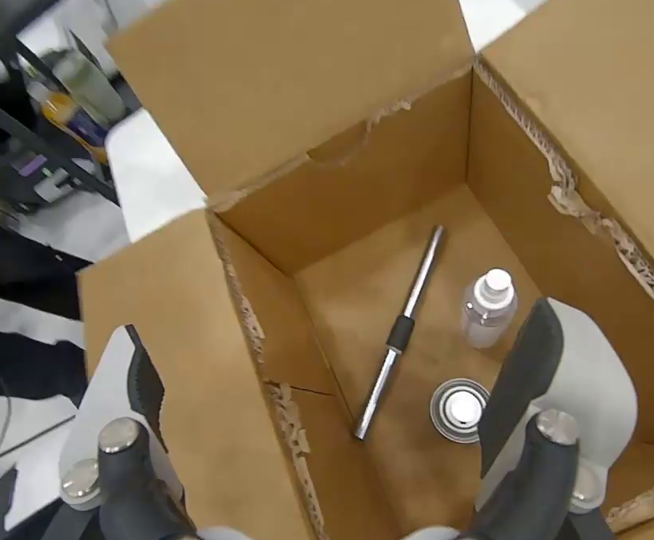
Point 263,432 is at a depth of 229 mm.
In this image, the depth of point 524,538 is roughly 58 mm.
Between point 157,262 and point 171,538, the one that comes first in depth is point 171,538.
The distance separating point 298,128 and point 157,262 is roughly 145 mm.
